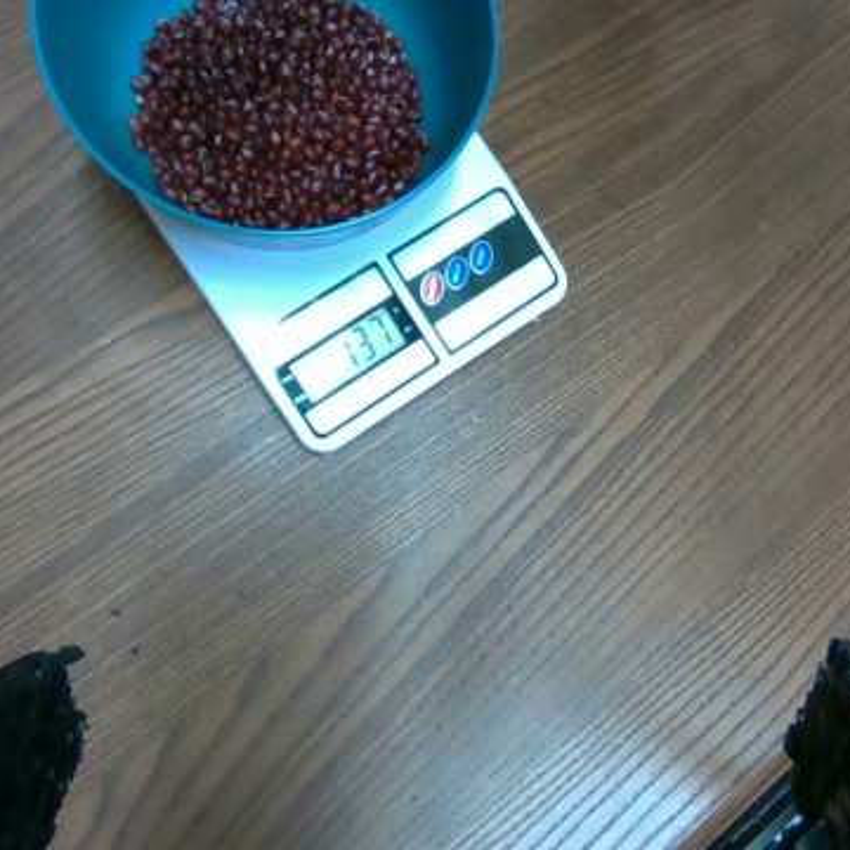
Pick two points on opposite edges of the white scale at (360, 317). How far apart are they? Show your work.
Actual size ≈ 15.1 cm
Edge pixels: (233, 336), (497, 162)
Size in the image = √((497 − 233)² + (336 − 162)²) = 316 px
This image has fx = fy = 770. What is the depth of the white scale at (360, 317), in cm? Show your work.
Distance from the camera = focal length × actual size / size in the image = 770 × 15.1 / 316 = 36.8 cm
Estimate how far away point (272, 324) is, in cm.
34.9
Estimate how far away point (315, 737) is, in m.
0.35
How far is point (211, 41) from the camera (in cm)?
32.9
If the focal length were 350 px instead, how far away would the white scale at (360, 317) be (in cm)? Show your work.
Distance from the camera = focal length × actual size / size in the image = 350 × 15.1 / 316 = 16.7 cm
